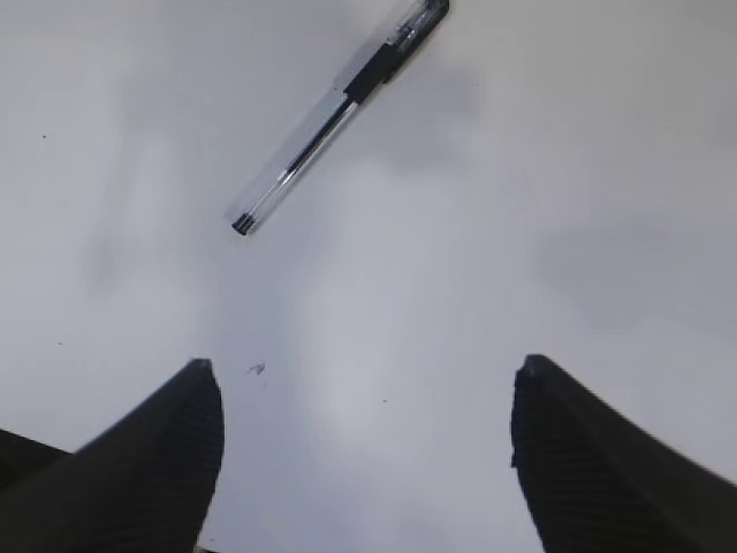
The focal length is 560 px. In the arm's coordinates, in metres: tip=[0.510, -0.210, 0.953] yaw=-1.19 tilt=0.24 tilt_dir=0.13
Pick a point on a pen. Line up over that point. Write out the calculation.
Pen: at (377, 74)
Where the gripper would land: (339, 243)
Error right in the image ≈ 0.019 m
Error up in the image ≈ 0.079 m
Image right, in the arm's axes = (cos(yaw), sin(yaw)) = (cos(-1.19), sin(-1.19)) = (0.372, -0.928)
Image up, in the arm's axes = (-sin(yaw), cos(yaw)) = (0.928, 0.372)
Move = error right × image right + error up × image up = 0.019 × (0.372, -0.928) + 0.079 × (0.928, 0.372) = (0.080, 0.012) m
New position = tip + move = (0.510, -0.210) + (0.080, 0.012) = (0.590, -0.198) m
Length of the move = √(0.080² + 0.012²) = 0.081 m
Lined up before the move (within 0.02 m)? 0.081 ≥ 0.02, so no
